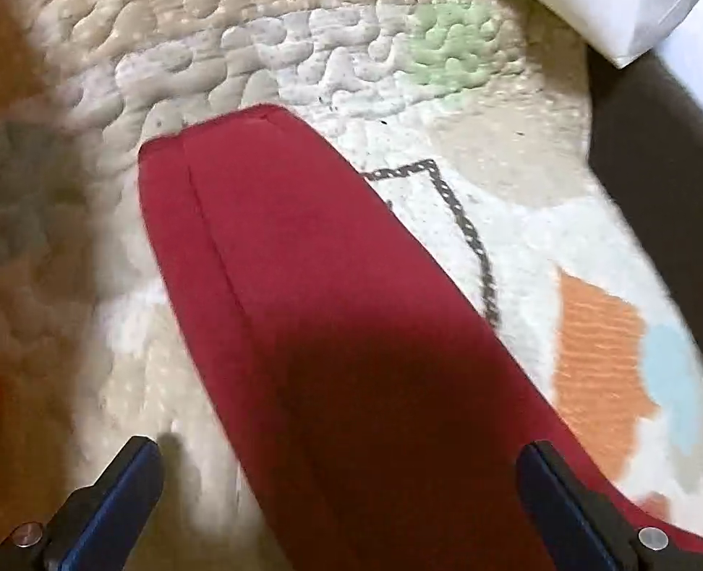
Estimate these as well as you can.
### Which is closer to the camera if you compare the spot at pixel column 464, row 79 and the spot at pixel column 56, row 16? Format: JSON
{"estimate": "spot at pixel column 56, row 16"}

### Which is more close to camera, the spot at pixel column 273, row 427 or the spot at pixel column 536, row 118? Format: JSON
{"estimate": "spot at pixel column 273, row 427"}

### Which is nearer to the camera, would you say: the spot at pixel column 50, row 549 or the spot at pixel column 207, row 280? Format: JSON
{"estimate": "spot at pixel column 50, row 549"}

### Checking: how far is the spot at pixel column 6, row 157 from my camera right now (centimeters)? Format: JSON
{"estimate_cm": 12.4}

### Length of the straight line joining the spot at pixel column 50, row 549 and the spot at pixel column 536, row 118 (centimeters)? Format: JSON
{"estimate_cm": 32.9}

